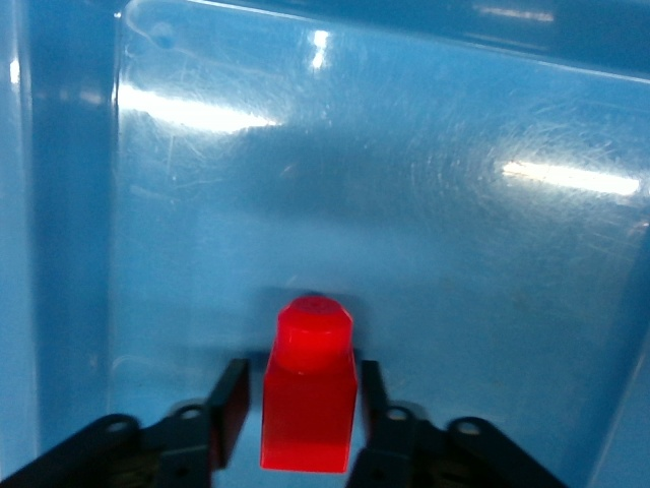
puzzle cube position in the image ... puzzle cube not found
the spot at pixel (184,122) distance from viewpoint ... 13.6 cm
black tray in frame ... false
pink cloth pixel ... not in this picture
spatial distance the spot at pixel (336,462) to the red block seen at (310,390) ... 2.8 cm
